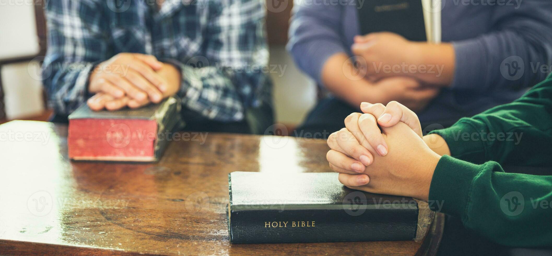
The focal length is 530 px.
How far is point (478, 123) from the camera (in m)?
0.758
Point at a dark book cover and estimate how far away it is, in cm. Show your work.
Location: (313, 209)
Edges: (229, 203), (416, 219)
Span in pixels = sqrt((416 - 229)^2 + (219 - 203)^2) = 188 px
Real span: about 22.4 cm
Depth = focal length * real span / span in pixels = 530 * 22.4 / 188 = 63.1 cm
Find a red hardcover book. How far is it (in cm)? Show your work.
Location: (122, 132)
Edges: (67, 141), (181, 123)
Span in pixels = sqrt((181 - 67)^2 + (141 - 123)^2) = 115 px
Real span: about 18.3 cm
Depth = focal length * real span / span in pixels = 530 * 18.3 / 115 = 84.3 cm
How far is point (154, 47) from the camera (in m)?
1.238
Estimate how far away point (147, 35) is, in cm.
120.8
